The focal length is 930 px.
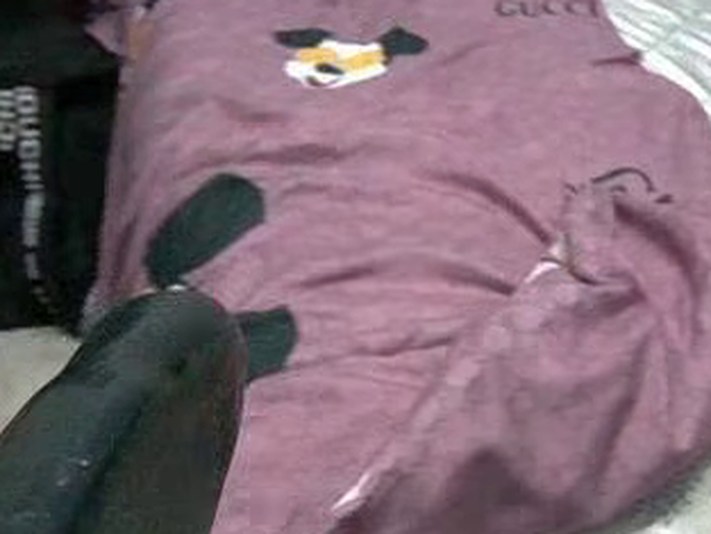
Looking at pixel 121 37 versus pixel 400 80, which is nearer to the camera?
pixel 400 80

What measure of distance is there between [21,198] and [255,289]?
2.386 ft

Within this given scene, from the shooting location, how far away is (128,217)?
70.4 cm

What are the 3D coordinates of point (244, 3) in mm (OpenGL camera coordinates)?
(-107, 258, -939)

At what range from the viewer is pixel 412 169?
2.047 feet

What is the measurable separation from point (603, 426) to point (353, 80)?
485mm

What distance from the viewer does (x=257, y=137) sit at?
2.201ft

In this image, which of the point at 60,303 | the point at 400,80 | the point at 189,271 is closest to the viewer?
the point at 189,271

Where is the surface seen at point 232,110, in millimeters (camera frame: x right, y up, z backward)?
(-91, 118, -718)

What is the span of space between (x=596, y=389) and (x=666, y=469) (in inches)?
1.82

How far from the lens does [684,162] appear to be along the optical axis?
0.621 meters

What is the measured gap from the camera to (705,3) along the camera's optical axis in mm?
995

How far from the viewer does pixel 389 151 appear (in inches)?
25.23

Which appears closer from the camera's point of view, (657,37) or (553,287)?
(553,287)

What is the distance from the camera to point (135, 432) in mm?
73

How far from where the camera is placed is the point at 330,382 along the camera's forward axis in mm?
425

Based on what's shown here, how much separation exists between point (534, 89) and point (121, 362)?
704 millimetres

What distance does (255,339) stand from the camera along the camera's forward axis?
1.544ft

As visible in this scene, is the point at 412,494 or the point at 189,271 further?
the point at 189,271

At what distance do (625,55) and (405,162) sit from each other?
30.1 centimetres

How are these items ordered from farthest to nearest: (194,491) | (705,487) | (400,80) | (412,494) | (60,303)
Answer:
(60,303) → (400,80) → (705,487) → (412,494) → (194,491)

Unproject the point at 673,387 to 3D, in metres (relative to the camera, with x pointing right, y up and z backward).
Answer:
(0.136, -0.052, -0.381)

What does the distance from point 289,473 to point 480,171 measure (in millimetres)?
292
